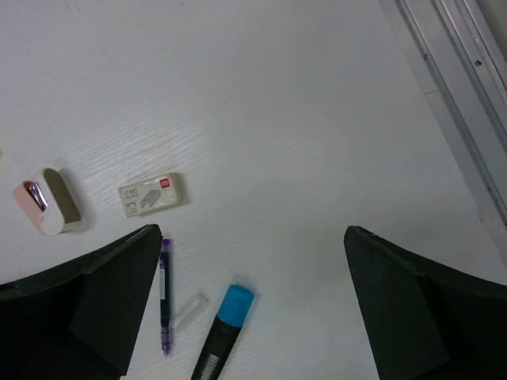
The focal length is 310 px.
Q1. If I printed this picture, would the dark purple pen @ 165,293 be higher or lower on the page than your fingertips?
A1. Lower.

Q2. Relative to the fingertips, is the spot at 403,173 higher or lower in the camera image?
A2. Higher.

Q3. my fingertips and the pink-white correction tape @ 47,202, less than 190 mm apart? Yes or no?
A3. No.

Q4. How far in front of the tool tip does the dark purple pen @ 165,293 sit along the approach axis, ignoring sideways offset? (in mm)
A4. 39

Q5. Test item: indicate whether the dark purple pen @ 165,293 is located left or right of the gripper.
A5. left

